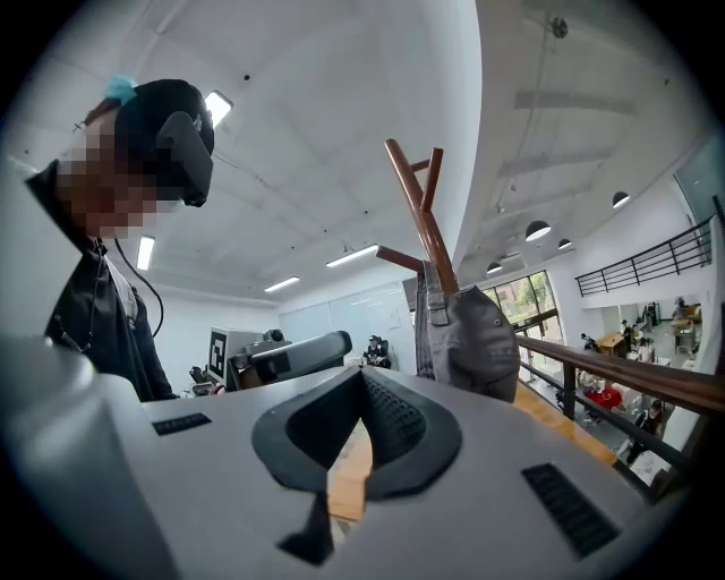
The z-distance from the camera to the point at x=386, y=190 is 295.2cm.
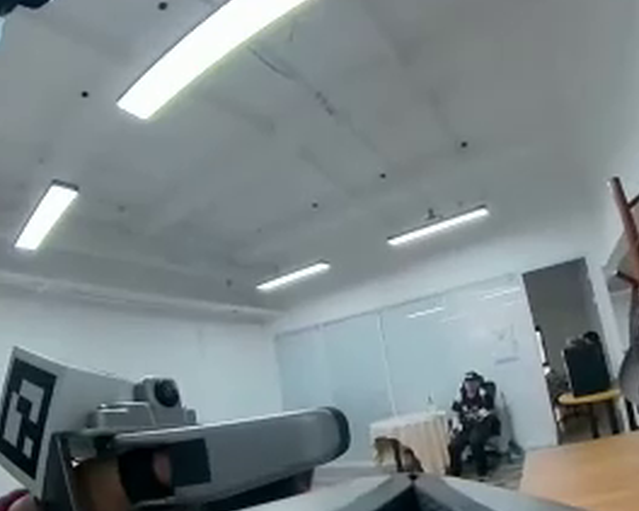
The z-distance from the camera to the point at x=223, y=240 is 558.7cm.
